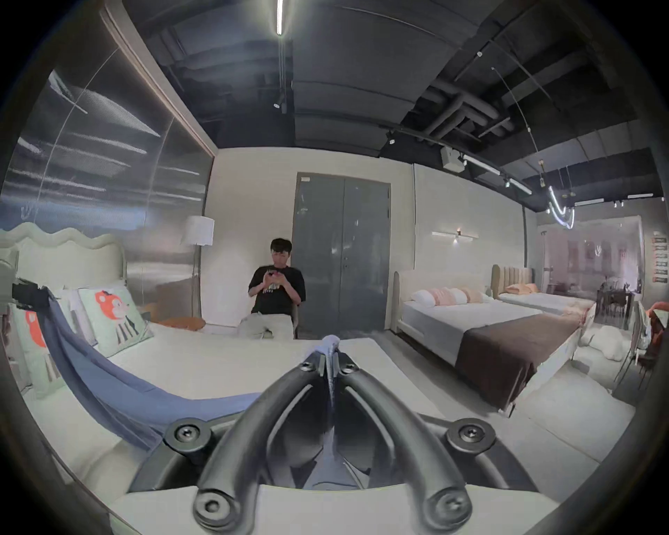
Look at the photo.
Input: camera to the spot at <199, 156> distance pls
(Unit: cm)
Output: 206.1 cm
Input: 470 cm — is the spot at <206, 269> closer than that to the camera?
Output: yes
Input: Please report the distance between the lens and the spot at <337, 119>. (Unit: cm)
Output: 200.2 cm
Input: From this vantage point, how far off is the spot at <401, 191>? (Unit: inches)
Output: 115.1 in
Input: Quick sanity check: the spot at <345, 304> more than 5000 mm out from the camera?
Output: no
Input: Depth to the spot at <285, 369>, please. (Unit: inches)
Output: 32.5 in
